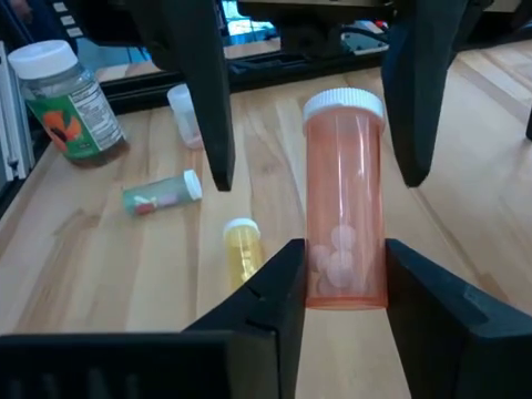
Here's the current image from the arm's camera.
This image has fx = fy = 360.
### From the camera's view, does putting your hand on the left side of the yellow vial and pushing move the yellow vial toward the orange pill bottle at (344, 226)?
yes

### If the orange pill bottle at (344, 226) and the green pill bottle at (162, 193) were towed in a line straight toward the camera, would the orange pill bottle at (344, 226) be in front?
yes

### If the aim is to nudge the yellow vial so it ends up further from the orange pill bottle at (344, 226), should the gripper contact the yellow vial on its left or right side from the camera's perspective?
right

